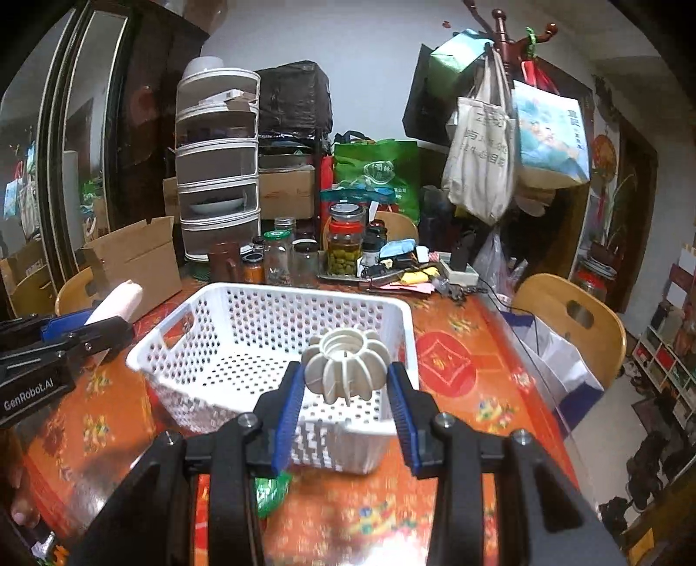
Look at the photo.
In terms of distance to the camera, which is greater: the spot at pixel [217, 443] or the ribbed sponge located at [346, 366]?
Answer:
The ribbed sponge located at [346, 366].
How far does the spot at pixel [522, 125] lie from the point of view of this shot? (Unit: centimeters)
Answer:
51.3 cm.
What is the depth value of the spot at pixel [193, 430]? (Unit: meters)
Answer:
0.266 m.
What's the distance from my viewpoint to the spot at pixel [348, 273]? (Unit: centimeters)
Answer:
67.3 cm.
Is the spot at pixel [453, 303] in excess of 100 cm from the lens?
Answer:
Nope.
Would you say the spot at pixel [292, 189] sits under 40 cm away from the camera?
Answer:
Nope.
